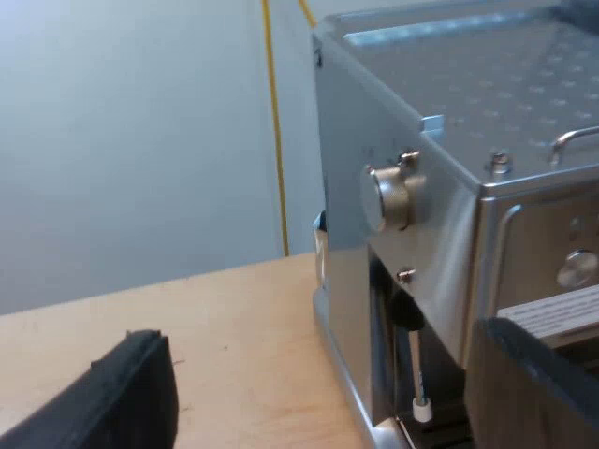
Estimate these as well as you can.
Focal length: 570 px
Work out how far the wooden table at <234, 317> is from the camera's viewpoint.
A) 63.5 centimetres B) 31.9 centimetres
A
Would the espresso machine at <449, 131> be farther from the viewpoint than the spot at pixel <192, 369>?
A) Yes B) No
B
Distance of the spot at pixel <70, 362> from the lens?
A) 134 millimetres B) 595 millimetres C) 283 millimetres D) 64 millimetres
B
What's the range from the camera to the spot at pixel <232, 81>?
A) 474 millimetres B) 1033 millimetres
B
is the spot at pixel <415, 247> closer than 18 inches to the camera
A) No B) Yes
B
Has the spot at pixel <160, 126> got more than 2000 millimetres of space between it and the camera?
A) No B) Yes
A
